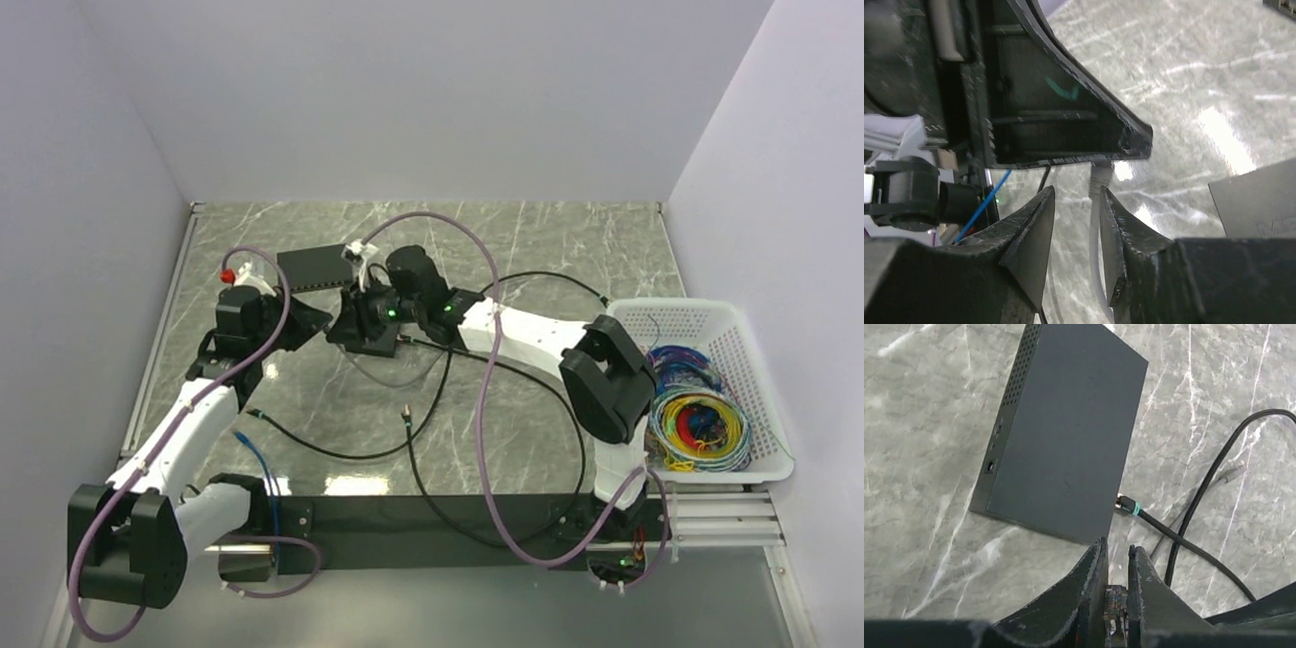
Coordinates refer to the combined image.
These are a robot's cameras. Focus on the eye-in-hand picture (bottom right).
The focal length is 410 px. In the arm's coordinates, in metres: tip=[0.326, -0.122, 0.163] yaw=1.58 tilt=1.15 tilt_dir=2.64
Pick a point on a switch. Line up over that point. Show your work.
Switch: pixel (1066, 422)
Spot straight below the gripper: (948, 537)
Offset right in the image ~ 0.066 m
Offset up in the image ~ 0.078 m
Image right, in the arm's axes = (cos(yaw), sin(yaw)) = (cos(1.58), sin(1.58)) = (-0.009, 1.000)
Image up, in the arm's axes = (-sin(yaw), cos(yaw)) = (-1.000, -0.009)
Move = offset right * image right + offset up * image up = 0.066 * (-0.009, 1.000) + 0.078 * (-1.000, -0.009) = (-0.079, 0.065) m
Target = tip + move = (0.326, -0.122) + (-0.079, 0.065) = (0.247, -0.057) m
Distance to move = sqrt((-0.079)**2 + 0.065**2) = 0.102 m
Lined up already (within 0.02 m)? 0.102 >= 0.02, so no
